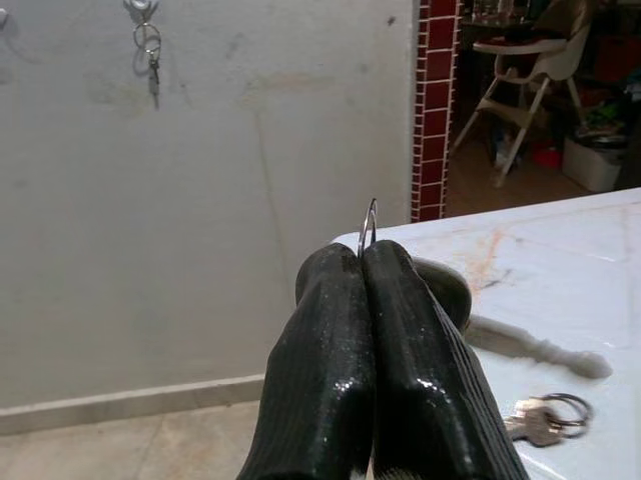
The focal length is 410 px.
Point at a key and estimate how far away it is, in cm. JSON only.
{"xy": [531, 425], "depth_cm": 22.9}
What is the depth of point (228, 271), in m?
0.907
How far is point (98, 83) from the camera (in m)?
0.704
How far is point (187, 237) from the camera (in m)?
0.862
